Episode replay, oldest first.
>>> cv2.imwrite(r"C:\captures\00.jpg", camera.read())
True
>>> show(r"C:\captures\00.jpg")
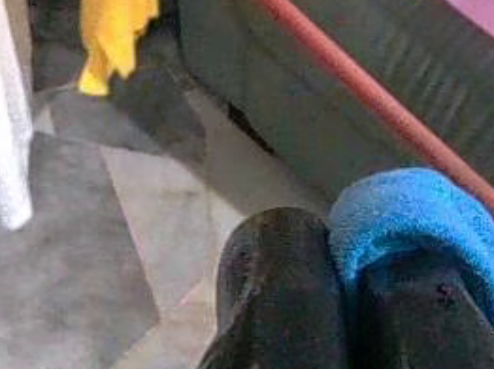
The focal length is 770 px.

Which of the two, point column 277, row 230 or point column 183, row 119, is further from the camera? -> Point column 183, row 119, by depth.
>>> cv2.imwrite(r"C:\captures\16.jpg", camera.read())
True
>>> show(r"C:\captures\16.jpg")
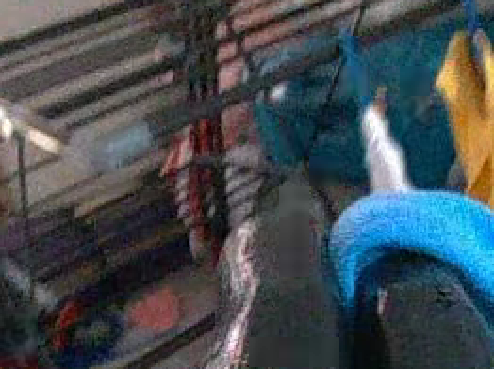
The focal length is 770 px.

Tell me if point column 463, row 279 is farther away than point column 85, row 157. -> nope
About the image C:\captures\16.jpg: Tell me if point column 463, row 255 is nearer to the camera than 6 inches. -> yep
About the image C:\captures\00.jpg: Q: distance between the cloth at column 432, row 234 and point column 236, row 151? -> Best guess: 43.8 inches.
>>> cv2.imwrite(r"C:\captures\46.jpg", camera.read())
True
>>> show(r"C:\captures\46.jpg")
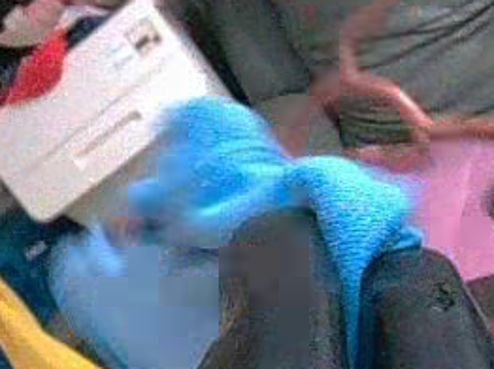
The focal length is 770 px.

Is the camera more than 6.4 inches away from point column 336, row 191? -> nope
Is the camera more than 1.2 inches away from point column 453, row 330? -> yep
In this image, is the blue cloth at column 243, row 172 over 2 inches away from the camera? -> yep
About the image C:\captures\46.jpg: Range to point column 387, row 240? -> About 3.3 inches.
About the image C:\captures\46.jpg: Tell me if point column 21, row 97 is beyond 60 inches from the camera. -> nope
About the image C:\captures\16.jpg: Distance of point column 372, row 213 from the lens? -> 3.4 inches, roughly.
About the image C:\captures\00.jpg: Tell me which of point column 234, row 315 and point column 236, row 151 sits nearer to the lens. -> Point column 234, row 315 is nearer.
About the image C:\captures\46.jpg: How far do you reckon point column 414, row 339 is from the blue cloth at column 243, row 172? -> Somewhere around 2.3 inches.
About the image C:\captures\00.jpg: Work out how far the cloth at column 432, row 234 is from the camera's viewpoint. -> Roughly 3.2 inches from the viewpoint.
